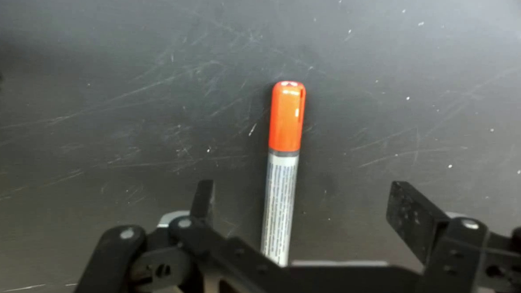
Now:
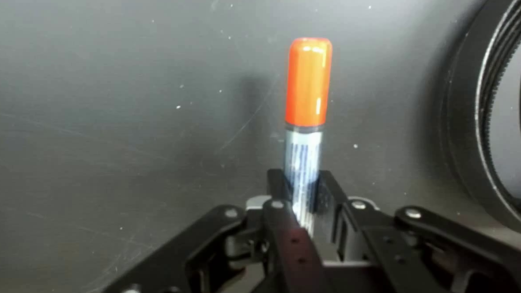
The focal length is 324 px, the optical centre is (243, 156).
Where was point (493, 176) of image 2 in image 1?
out of view
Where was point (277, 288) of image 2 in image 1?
on the gripper
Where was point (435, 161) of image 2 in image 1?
out of view
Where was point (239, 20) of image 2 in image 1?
out of view
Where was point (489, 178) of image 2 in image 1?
out of view
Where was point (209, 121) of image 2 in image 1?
out of view
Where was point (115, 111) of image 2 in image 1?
out of view
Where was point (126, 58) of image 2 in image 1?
out of view
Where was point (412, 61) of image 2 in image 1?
out of view
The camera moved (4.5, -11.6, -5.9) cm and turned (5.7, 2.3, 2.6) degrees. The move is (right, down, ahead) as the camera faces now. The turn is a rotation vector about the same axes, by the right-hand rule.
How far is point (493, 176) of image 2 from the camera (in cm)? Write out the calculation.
In image 1: out of view, so can't triangulate
Depth ≈ 18.7 cm
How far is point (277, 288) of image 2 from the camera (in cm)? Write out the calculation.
In image 1: it moves with the camera, so can't triangulate
Depth ≈ 8.6 cm
